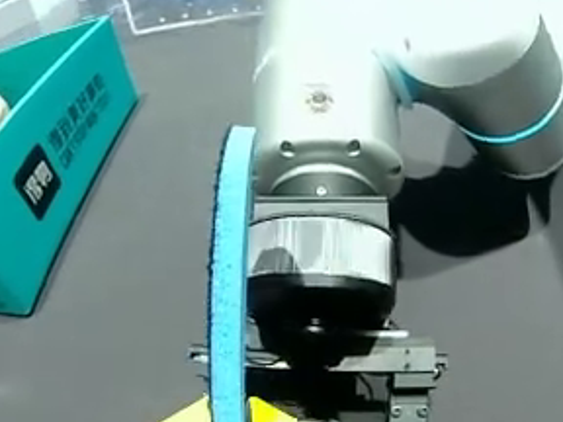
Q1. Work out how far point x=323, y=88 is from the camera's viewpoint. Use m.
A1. It's about 0.222 m away.

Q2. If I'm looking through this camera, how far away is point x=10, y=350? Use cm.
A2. It's 29.6 cm away.

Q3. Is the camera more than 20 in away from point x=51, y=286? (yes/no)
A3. no

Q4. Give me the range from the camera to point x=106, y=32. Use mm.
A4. 462 mm.

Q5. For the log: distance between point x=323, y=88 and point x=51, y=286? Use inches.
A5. Roughly 11.9 in.

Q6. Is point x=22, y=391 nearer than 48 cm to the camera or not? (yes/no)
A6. yes

